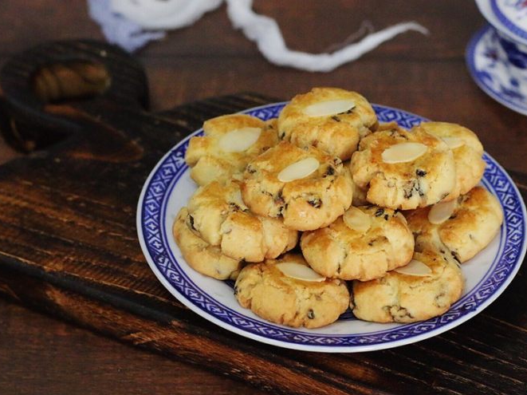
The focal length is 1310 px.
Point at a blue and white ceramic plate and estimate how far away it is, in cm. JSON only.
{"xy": [344, 329], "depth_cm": 59.6}
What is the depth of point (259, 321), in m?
0.60
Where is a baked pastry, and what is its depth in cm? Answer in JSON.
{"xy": [236, 224], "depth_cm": 60.0}
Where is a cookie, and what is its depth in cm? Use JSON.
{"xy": [291, 293], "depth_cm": 59.4}
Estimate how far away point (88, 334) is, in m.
0.67
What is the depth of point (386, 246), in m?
0.59
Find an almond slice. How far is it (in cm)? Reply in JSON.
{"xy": [329, 108], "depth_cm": 64.2}
